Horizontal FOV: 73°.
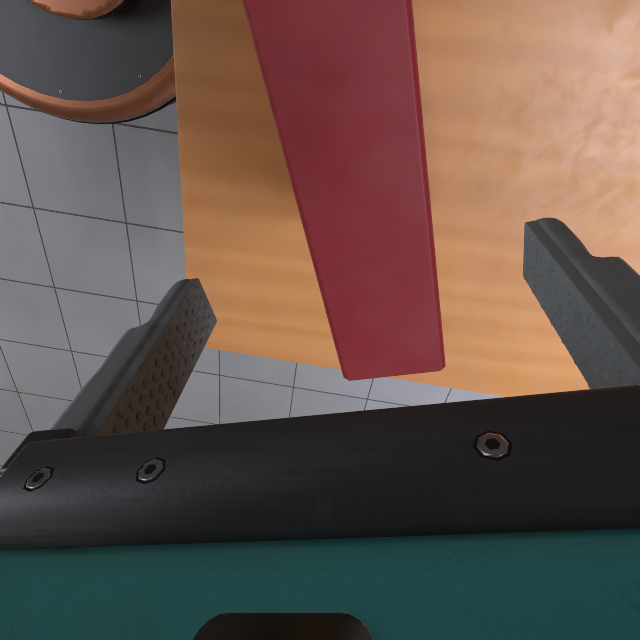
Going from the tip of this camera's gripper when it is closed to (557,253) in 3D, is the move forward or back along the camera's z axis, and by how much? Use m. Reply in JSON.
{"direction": "back", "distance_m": 0.036}

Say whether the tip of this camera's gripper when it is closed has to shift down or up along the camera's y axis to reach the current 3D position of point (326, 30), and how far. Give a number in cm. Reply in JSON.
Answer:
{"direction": "up", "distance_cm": 11.2}

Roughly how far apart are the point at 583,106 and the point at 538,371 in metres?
0.386

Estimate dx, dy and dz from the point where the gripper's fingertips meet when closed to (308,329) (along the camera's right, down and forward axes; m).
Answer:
(-0.030, 0.030, 0.528)

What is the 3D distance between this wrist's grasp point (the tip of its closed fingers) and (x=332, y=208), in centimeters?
9.7

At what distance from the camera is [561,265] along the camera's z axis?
0.110 meters

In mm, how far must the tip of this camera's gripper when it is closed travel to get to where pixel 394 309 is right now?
124

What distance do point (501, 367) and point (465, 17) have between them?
47.9 cm

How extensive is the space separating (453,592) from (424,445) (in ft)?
0.062

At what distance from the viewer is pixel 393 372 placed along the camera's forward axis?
11.82 inches

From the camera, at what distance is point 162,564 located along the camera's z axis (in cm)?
5.3

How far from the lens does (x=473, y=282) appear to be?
60.6 cm

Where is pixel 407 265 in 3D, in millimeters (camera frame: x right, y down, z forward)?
(51, -32, 252)

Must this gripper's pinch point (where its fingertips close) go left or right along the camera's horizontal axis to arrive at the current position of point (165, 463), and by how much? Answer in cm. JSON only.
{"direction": "left", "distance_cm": 3.6}

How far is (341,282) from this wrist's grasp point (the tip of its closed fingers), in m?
0.112

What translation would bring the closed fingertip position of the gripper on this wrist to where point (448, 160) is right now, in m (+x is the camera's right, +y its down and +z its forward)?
(0.142, -0.175, 0.364)

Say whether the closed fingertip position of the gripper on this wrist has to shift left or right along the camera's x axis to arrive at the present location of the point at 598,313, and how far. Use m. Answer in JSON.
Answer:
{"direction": "right", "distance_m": 0.048}

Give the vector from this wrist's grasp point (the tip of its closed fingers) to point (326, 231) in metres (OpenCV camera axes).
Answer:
(-0.008, -0.035, 0.093)

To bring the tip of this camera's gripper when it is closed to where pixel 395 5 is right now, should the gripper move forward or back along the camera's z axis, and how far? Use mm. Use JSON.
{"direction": "forward", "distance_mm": 31}

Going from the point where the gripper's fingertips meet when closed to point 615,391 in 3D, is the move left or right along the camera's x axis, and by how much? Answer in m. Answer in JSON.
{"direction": "right", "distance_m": 0.029}
